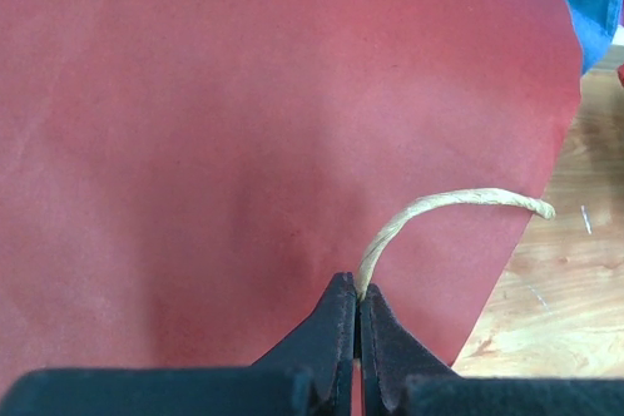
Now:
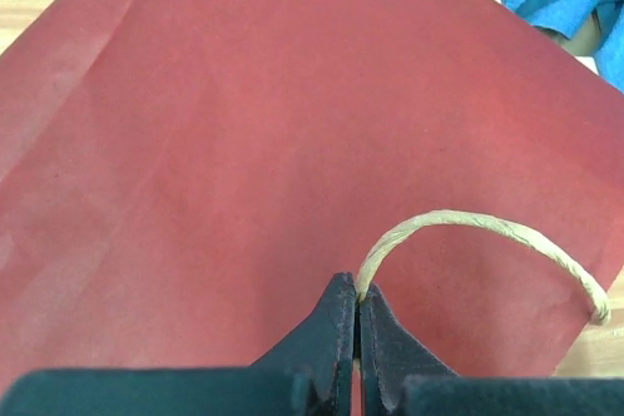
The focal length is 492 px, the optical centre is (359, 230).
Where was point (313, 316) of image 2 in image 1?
on the gripper
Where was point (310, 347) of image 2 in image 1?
on the gripper
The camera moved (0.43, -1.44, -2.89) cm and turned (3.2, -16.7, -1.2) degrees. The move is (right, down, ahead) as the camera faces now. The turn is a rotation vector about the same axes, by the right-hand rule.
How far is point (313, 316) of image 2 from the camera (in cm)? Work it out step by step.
In image 1: it moves with the camera, so can't triangulate
Depth ≈ 11.1 cm
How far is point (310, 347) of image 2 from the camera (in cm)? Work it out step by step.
In image 1: it moves with the camera, so can't triangulate
Depth ≈ 9.2 cm
